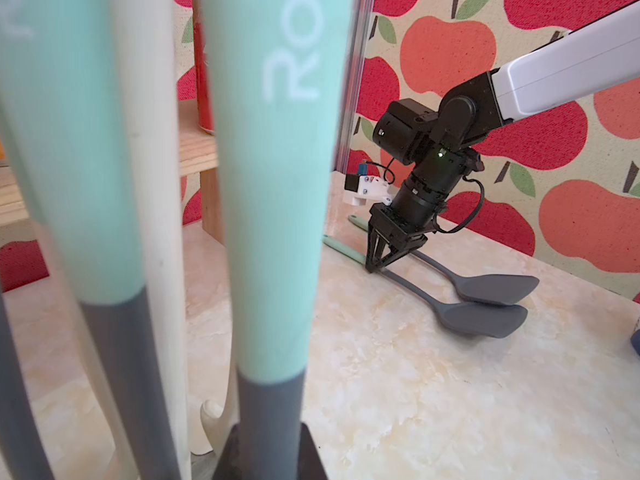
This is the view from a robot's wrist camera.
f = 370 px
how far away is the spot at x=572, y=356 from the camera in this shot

Approximately 20.0 in

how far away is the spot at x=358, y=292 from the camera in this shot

Approximately 21.2 in

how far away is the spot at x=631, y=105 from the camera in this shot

Approximately 23.7 in

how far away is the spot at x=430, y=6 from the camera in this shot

Approximately 28.3 in

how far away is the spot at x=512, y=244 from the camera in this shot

Approximately 30.2 in

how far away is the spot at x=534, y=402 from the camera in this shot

Approximately 17.3 in

